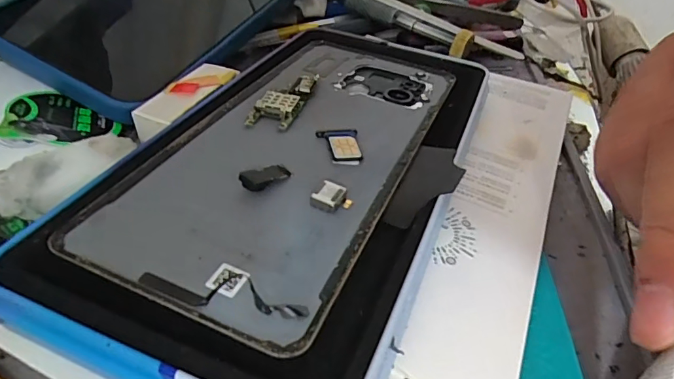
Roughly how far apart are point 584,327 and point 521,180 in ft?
0.196

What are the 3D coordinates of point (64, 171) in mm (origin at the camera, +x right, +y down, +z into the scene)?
(-87, -6, 145)

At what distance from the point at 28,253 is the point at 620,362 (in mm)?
163

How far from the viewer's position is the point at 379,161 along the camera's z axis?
155 millimetres

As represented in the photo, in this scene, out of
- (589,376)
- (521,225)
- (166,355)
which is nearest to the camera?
(166,355)

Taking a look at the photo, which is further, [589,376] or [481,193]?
[481,193]

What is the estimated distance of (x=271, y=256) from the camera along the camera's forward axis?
0.120m

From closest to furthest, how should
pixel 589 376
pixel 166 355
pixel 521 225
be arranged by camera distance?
1. pixel 166 355
2. pixel 589 376
3. pixel 521 225

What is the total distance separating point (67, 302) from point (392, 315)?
2.89 inches

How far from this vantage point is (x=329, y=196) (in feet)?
0.438

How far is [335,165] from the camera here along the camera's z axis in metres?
0.151

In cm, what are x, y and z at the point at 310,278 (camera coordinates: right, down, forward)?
(-0.7, 2.3, 11.5)

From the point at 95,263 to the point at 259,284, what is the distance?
0.041 meters

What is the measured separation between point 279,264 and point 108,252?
44mm

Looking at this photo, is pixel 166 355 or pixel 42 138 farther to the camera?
pixel 42 138

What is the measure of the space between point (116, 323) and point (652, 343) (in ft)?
0.402

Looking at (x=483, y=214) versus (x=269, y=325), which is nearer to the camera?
(x=269, y=325)

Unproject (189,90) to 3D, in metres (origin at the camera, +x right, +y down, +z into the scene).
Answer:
(-0.059, -0.039, 0.180)

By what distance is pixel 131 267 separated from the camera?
0.113 meters

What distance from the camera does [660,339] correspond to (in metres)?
0.105

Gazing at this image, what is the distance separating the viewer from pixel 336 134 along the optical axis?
0.161 m

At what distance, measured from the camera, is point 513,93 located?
0.234m

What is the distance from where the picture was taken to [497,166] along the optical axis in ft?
0.595
